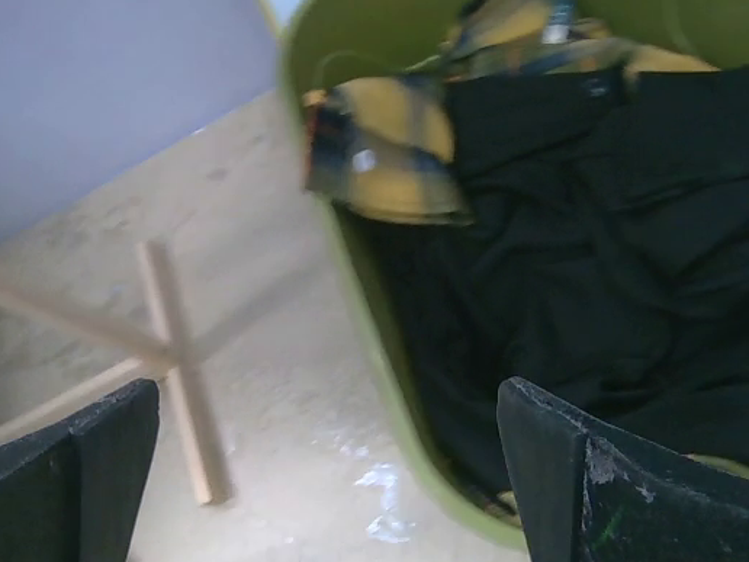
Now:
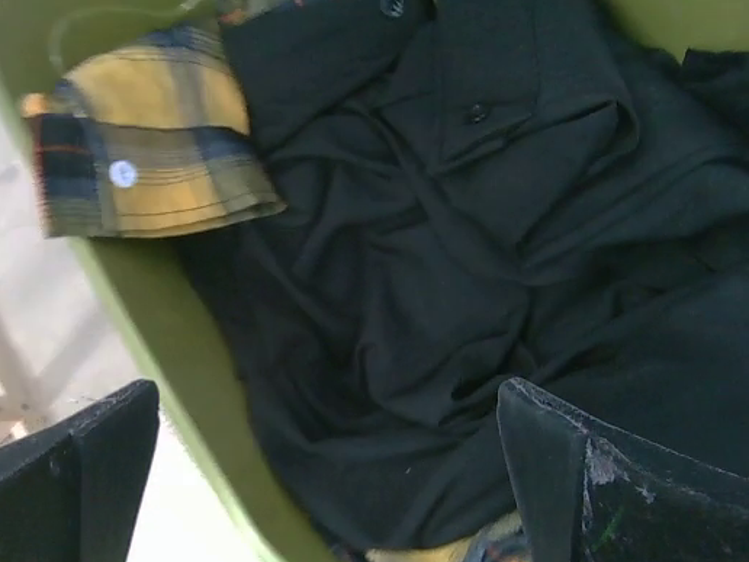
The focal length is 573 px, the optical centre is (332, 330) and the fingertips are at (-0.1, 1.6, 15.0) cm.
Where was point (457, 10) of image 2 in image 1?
[651, 97]
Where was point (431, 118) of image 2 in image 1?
[615, 172]
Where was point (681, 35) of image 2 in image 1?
out of view
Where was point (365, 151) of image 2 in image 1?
[550, 193]
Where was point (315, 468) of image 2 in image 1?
[468, 423]
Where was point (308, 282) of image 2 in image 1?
[476, 287]
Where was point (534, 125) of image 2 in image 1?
[713, 180]
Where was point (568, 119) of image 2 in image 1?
[744, 178]
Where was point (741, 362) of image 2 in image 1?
out of view
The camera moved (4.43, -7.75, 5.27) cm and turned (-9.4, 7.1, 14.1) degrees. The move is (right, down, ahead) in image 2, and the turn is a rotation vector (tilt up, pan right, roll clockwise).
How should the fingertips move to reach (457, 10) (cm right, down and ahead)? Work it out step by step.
Match in image 1: (651, 97)
Lens distortion: small
Corrected for the turn = (651, 97) rotated by (9.4, -7.1, -14.1) degrees = (510, -71)
Shift in y = -71 - 10 = -81 px
Pixels from centre = -71 - 330 = -401 px
Depth = (focal length × move down - pixels from centre × move ahead) / shift = (573 × (-7.75) - (-401) × 5.27) / (-81) = (-4440.75 - (-2113.27)) / (-81) = -2327.48 / (-81) = 28.7 cm
Right of the camera ≈ 6.4 cm
Down from the camera ≈ -16.2 cm
From the fingertips = (right, down, depth) - fingertips = (6.4, -16.2, 28.7) - (-0.1, 1.6, 15.0) = (6.5, -17.8, 13.7) cm
Would closing now pinch that exact spot? no
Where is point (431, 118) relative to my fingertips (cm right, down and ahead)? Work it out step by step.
Match in image 1: (615, 172)
Lens distortion: small
Corrected for the turn = (615, 172) rotated by (9.4, -7.1, -14.1) degrees = (490, 18)
Shift in y = 18 - 118 = -100 px
Pixels from centre = 18 - 330 = -312 px
Depth = (focal length × move down - pixels from centre × move ahead) / shift = (573 × (-7.75) - (-312) × 5.27) / (-100) = (-4440.75 - (-1644.24)) / (-100) = -2796.51 / (-100) = 28.0 cm
Right of the camera = (x - centre x) × depth / focal length = (431 - 332) × 28.0 / 573 = 4.8 cm
Down from the camera = (y - centre y) × depth / focal length = (118 - 330) × 28.0 / 573 = -10.4 cm
From the fingertips = (right, down, depth) - fingertips = (4.8, -10.4, 28.0) - (-0.1, 1.6, 15.0) = (4.9, -12.0, 13.0) cm
Would closing now pinch that exact spot? no
